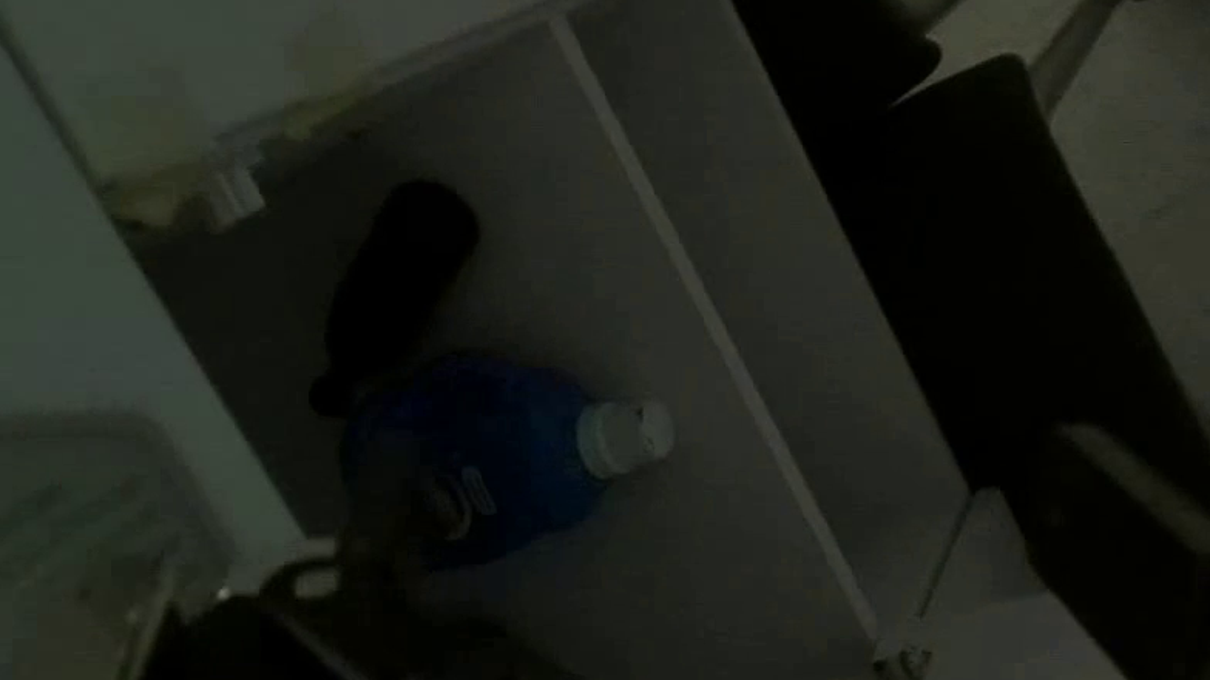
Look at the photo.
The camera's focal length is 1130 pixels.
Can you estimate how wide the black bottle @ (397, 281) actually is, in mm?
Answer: 38
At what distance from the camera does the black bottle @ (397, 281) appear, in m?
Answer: 0.408
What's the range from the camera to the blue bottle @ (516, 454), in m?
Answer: 0.387
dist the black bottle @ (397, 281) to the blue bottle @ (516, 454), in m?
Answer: 0.077
